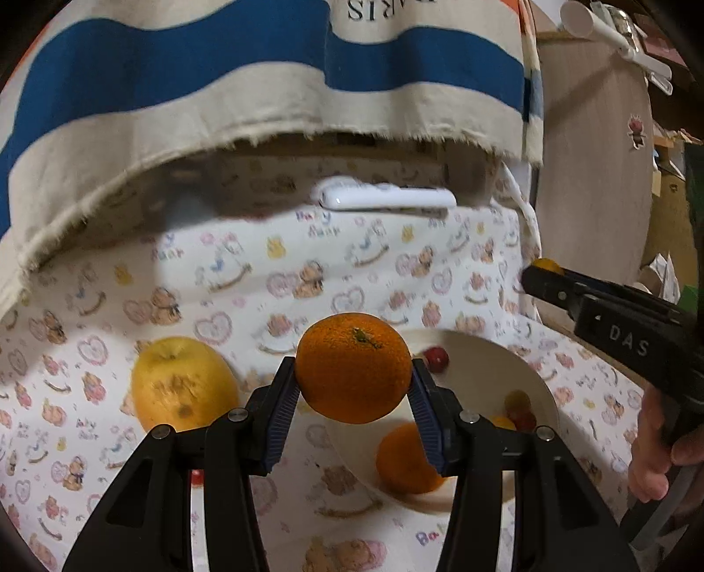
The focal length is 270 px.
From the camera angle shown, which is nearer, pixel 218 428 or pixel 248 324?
pixel 218 428

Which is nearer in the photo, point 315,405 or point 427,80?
point 315,405

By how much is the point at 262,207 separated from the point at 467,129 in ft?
0.683

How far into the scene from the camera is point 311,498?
0.456 ft

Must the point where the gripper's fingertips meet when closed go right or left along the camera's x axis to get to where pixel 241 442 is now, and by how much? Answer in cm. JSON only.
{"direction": "left", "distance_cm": 3.2}

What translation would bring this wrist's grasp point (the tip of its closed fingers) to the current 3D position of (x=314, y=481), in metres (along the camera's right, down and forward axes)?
(-0.024, 0.094, 0.021)

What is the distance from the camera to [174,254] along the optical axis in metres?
0.175

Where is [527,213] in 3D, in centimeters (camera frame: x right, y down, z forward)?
(27.3, -12.4, 33.9)

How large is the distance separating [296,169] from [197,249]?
0.605 ft

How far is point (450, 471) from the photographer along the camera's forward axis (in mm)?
63

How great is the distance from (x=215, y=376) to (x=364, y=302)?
16.6cm

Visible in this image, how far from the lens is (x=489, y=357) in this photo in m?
0.244

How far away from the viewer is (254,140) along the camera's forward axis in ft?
0.418

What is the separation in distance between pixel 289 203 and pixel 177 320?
0.513 ft

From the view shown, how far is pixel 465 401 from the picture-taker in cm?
21.0

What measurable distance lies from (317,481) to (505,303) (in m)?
0.376

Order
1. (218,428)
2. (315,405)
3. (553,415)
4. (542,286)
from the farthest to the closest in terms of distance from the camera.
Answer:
(553,415) > (542,286) > (315,405) > (218,428)

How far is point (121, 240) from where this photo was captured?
0.516ft

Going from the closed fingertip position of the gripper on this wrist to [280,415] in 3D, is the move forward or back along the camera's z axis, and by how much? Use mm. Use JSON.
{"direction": "back", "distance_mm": 46}

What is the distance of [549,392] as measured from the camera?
0.180m

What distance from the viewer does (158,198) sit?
168mm

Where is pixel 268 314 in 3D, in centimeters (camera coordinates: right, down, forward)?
(-7.4, 1.9, 23.6)

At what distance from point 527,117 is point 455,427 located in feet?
1.093

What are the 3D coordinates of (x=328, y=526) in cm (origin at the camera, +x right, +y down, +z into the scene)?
(-1.4, 14.4, 12.1)

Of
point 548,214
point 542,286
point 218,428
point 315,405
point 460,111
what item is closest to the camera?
point 218,428

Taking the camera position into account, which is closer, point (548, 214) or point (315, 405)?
point (315, 405)

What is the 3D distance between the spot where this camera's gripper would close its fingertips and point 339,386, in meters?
0.035
